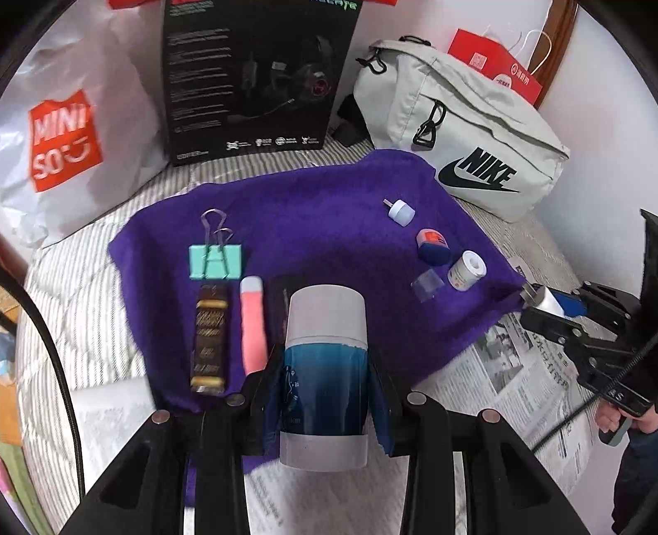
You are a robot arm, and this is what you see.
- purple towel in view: Y
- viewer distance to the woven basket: Not in the image
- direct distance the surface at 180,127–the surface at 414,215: 28.6 centimeters
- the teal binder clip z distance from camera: 18.3 centimeters
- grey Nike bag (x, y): 461,135
